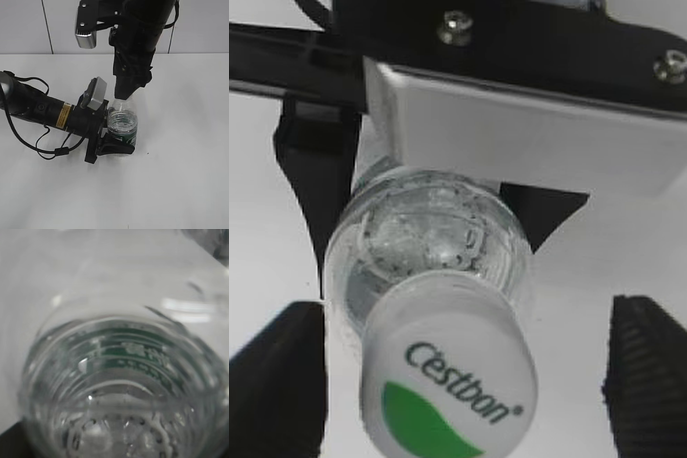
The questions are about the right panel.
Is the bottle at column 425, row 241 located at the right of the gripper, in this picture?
no
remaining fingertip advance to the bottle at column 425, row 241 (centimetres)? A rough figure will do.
5 cm in the pointing direction.
